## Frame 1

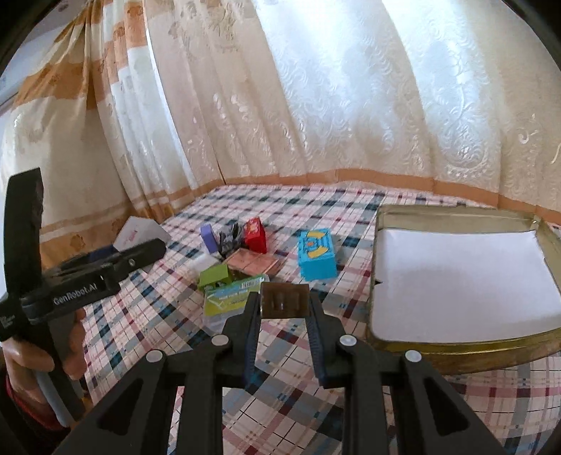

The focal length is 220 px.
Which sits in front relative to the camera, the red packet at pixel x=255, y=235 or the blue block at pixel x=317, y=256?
The blue block is nearer.

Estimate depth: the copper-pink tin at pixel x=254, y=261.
It's about 0.285 m away.

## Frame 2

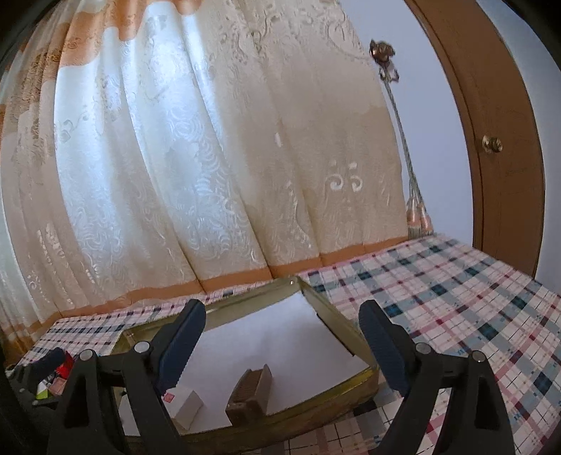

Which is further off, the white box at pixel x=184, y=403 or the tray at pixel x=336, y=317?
The tray is more distant.

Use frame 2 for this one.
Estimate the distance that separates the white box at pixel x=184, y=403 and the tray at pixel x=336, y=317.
Just about 0.180 m.

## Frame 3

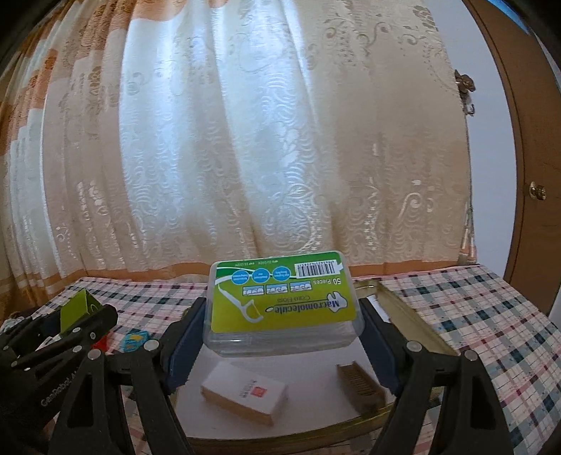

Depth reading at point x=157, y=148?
That's 0.404 m.

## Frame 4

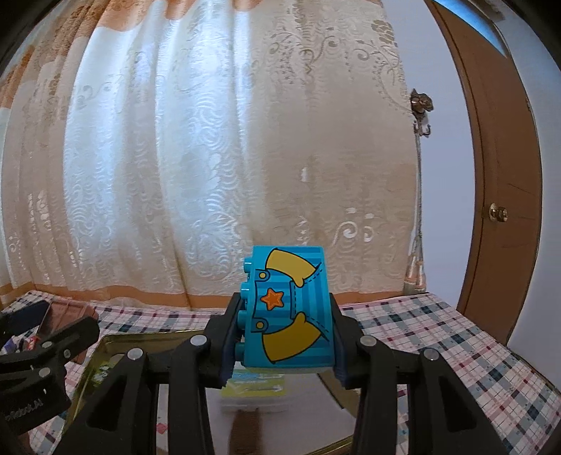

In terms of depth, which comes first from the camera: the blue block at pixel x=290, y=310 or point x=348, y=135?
The blue block at pixel x=290, y=310.

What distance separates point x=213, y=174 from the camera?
Point x=213, y=174 sits about 0.333 m away.

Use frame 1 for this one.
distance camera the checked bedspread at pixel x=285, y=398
About 0.135 m from the camera.

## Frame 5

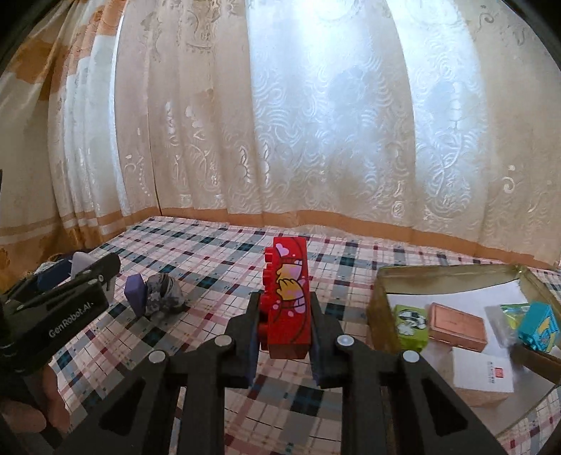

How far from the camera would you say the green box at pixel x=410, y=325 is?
Around 0.144 m.

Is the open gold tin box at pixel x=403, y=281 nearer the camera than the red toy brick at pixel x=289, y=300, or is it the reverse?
The red toy brick.

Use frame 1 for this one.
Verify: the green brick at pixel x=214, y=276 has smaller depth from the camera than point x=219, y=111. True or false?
true

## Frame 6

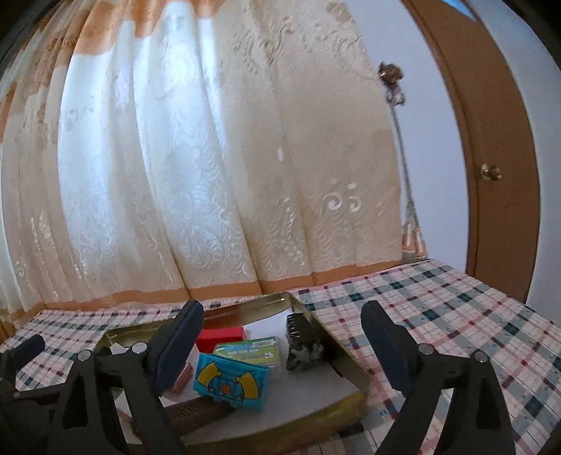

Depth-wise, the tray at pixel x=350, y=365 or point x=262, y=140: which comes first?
It looks like the tray at pixel x=350, y=365 is nearer.

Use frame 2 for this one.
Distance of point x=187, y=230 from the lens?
Point x=187, y=230 sits about 0.390 m away.

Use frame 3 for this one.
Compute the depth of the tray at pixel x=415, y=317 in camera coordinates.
Roughly 0.213 m from the viewpoint.

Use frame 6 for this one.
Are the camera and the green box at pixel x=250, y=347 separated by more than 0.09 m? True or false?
true

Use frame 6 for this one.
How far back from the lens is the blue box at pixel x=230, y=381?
The blue box at pixel x=230, y=381 sits about 0.148 m away.

